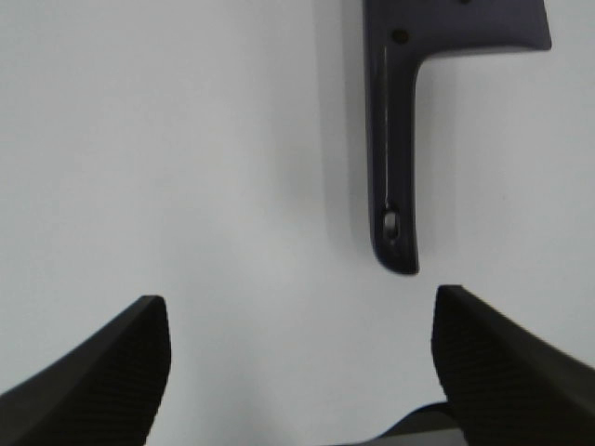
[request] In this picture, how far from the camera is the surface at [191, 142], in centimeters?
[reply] 30.6
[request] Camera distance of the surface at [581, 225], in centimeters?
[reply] 29.6
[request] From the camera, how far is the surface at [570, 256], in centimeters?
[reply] 30.0
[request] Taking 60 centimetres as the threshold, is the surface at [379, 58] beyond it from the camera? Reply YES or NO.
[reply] NO
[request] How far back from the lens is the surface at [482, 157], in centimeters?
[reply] 29.4
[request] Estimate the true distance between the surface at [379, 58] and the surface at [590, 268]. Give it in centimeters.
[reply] 19.3
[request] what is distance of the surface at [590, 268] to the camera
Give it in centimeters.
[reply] 30.0
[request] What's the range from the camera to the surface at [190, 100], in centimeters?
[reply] 30.2
